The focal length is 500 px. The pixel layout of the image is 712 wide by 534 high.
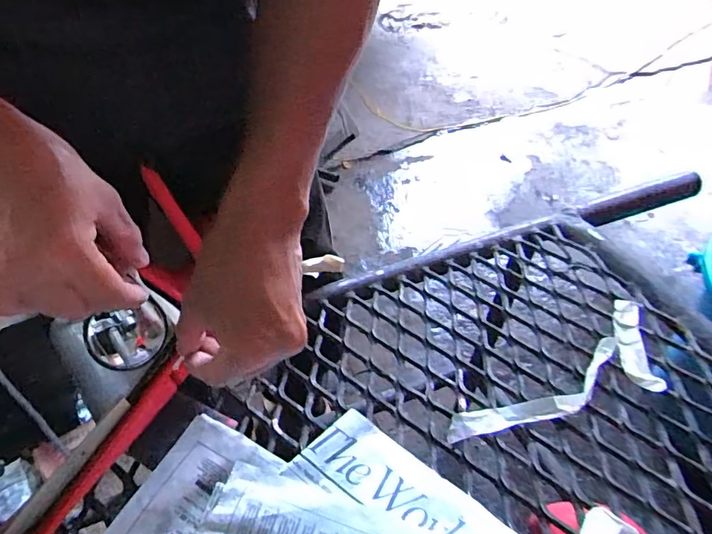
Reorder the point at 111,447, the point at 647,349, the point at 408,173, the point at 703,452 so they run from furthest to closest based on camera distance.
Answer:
the point at 408,173, the point at 647,349, the point at 703,452, the point at 111,447

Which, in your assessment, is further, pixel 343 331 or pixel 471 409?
pixel 343 331

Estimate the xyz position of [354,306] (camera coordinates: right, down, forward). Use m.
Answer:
(-0.002, 0.037, 0.467)

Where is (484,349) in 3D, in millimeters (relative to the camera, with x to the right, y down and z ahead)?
(110, 72, 442)

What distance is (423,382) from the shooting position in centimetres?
41.8

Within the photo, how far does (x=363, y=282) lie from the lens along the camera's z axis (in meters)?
0.495

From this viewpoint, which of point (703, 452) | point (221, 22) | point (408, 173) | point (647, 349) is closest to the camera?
point (221, 22)

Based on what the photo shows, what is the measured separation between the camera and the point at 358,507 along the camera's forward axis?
329 mm

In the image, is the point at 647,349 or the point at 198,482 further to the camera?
the point at 647,349

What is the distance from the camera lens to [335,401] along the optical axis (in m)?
0.397

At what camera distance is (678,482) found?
1.199 ft

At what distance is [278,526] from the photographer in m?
0.318

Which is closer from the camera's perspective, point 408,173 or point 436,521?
point 436,521

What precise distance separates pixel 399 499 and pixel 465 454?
0.214 ft

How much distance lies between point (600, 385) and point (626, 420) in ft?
0.101

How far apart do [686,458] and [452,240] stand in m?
0.973

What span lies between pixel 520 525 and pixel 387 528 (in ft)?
0.306

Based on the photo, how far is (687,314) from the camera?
45.3 cm

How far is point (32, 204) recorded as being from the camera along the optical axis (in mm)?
228

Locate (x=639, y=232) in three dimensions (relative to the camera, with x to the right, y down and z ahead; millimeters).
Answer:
(760, -93, 1407)

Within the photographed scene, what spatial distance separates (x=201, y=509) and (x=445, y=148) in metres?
1.511

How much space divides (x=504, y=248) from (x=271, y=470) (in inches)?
12.73

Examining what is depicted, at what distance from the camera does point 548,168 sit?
1.603 meters
